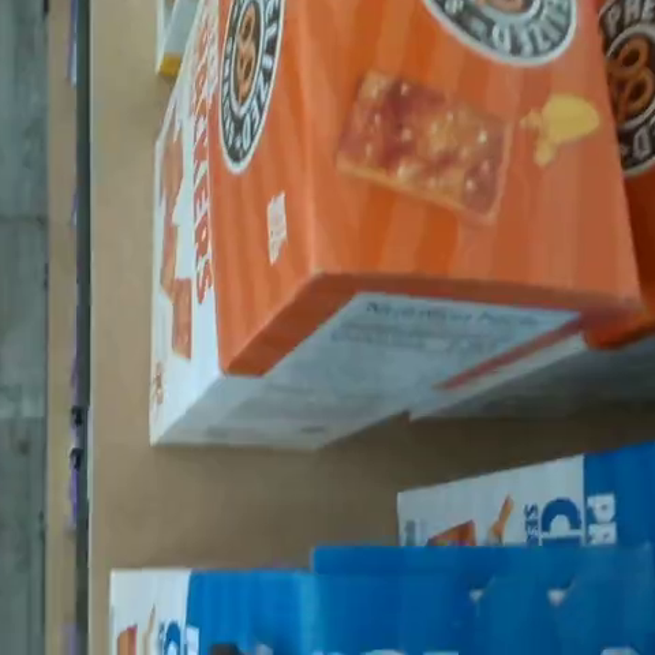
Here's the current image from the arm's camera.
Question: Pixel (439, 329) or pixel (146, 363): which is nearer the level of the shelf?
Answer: Pixel (146, 363) is lower.

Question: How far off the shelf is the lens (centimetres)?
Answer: The camera is at 34.0 cm.

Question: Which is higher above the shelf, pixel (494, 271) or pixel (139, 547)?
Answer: It's pixel (494, 271).

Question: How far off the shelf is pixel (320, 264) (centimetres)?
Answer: It's 21.0 cm up.

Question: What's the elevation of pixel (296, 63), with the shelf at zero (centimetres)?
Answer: It's 20.5 cm up.

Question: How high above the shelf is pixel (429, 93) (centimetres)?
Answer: It's 21.3 cm up.

